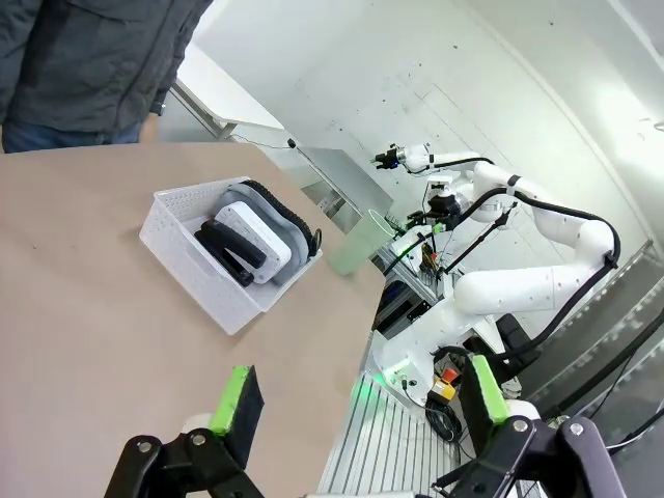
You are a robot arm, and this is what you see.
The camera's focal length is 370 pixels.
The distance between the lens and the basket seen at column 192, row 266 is 0.46 metres.
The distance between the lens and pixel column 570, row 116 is 2.86 metres.
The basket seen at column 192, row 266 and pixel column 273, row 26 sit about 2.89 metres from each other.
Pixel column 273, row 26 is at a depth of 2.56 metres.
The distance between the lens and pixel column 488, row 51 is 2.90 metres.
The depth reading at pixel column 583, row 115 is 2.73 metres.
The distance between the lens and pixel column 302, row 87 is 3.40 metres.
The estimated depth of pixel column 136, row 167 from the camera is 0.58 metres.
